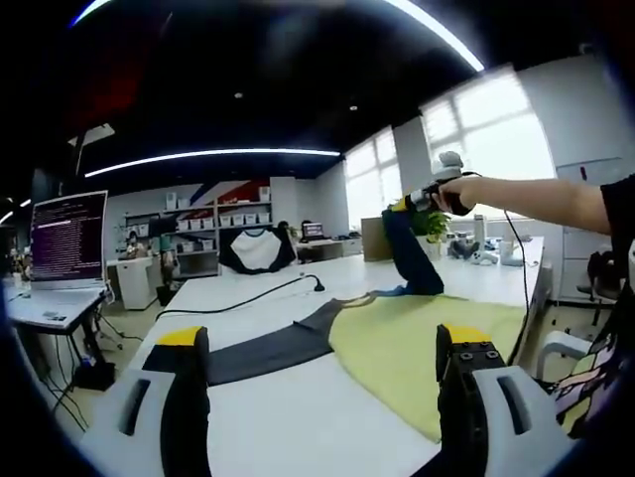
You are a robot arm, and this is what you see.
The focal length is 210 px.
how much further is the sleeve at (x=408, y=253) than the garment at (x=397, y=338) from the cam 14.9 cm.
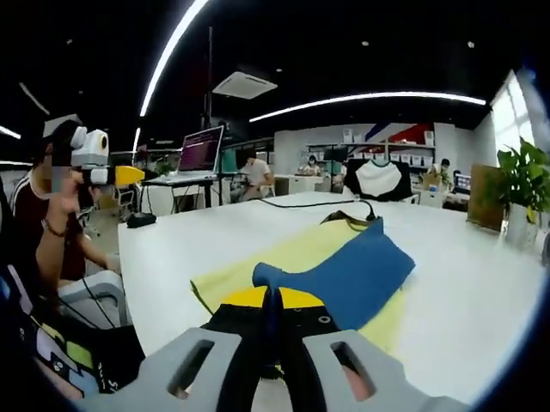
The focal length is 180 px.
how much further is the black-and-white shirt at (x=376, y=179) than the blue cloth panel at (x=344, y=269) from the cam 80.6 cm.
